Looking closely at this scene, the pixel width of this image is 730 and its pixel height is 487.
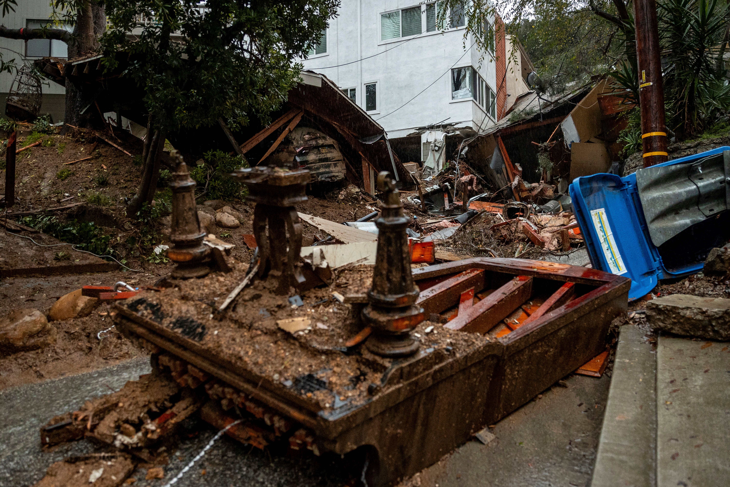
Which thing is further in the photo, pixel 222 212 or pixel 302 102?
pixel 302 102

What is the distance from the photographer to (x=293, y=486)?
7.15ft

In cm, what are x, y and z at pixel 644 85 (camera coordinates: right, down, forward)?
(337, -190, 549)

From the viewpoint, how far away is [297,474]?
2260mm

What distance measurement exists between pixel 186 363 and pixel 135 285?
13.0 feet

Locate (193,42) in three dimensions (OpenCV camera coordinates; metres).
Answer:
(-2.02, -2.36, 5.38)

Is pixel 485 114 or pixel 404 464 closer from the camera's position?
pixel 404 464

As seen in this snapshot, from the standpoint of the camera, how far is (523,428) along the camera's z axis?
285 cm

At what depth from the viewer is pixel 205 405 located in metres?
2.56

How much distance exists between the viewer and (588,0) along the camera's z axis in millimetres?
10227

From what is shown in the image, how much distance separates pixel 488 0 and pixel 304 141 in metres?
5.42

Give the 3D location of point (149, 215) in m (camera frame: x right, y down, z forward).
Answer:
(-3.59, -0.46, 7.60)

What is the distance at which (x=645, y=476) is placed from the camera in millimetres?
2088

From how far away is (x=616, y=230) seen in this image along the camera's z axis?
15.1ft

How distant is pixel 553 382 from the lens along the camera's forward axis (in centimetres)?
326

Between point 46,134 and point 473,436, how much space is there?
478 inches

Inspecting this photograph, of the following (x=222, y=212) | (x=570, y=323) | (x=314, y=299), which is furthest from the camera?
(x=222, y=212)

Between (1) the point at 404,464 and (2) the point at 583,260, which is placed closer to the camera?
(1) the point at 404,464

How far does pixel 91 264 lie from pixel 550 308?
20.1 feet

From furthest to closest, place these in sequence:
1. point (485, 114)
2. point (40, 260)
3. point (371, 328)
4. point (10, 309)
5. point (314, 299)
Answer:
point (485, 114)
point (40, 260)
point (10, 309)
point (314, 299)
point (371, 328)

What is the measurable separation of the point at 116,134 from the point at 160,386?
9.77 metres

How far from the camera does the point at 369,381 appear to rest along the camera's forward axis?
1.91 meters

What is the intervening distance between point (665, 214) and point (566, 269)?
167cm
